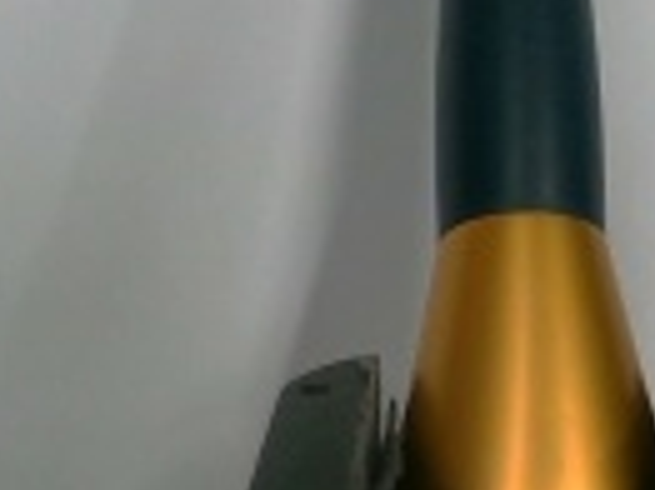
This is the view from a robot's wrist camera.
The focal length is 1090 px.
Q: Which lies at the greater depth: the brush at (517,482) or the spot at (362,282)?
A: spot at (362,282)
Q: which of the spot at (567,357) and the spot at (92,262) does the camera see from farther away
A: spot at (92,262)
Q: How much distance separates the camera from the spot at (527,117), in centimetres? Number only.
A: 9.4
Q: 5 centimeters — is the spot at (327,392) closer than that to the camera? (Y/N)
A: N
